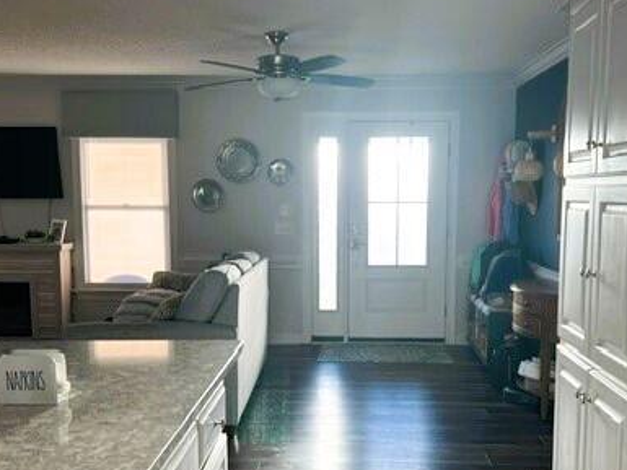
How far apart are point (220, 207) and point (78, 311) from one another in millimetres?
1699

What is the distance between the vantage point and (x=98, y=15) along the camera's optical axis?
4.47 metres

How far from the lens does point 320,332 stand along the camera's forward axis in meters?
7.07

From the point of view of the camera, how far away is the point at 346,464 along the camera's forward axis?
3.83 m

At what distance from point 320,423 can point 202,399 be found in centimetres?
282

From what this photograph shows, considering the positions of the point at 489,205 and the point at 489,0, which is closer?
the point at 489,0

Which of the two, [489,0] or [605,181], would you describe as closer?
[605,181]

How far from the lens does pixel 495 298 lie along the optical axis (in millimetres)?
5747

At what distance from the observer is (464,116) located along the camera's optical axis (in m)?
6.86

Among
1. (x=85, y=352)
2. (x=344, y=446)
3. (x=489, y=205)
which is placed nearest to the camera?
(x=85, y=352)

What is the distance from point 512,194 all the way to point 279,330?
2540 millimetres

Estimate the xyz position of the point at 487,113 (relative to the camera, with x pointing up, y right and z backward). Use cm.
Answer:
(113, 162, -687)

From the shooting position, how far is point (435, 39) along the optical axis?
515cm

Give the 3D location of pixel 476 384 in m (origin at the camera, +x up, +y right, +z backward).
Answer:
(-1.13, 1.23, -5.46)

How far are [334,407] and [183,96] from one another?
352 cm

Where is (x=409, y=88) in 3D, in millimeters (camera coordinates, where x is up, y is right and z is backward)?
(1346, 888, -6867)

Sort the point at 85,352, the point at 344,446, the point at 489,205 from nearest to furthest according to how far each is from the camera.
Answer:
the point at 85,352
the point at 344,446
the point at 489,205

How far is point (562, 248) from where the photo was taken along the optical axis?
9.78 ft

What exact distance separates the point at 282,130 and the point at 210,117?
2.26 ft

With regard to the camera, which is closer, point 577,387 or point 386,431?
point 577,387

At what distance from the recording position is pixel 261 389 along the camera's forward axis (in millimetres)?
5415

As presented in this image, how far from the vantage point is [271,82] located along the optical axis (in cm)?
454

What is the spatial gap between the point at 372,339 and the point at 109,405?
5.44m
